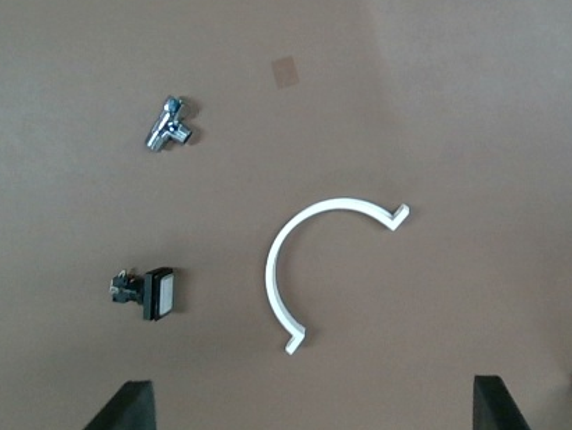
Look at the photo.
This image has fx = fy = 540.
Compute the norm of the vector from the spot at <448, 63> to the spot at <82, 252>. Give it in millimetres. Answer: 439 millimetres
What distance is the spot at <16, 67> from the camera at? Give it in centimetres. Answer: 59.1 centimetres
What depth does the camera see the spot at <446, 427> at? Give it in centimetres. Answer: 59.5 centimetres
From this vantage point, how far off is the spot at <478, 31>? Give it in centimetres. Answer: 53.1 centimetres
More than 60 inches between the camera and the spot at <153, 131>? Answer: No
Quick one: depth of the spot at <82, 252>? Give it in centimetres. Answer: 61.1 centimetres
